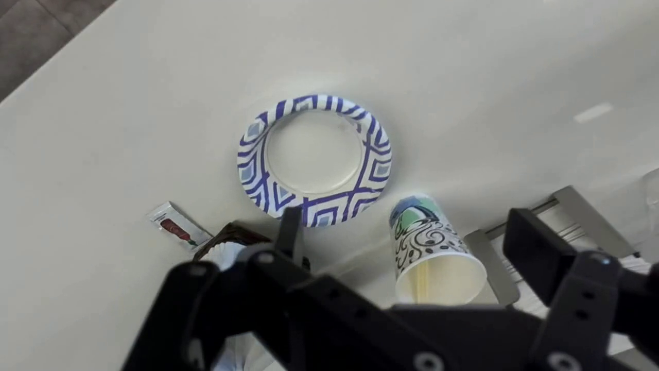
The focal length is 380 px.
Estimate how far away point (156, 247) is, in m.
0.462
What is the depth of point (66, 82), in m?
0.340
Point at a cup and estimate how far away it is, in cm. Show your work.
Position in the image: (430, 237)
Edge pixels: (394, 253), (468, 247)
Span in the image = √((468 - 394)² + (253 - 247)²) = 74 px
True span ≈ 7.1 cm
Distance from the camera = focal length × true span / span in the image = 380 × 7.1 / 74 = 36.5 cm
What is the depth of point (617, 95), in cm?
38.3
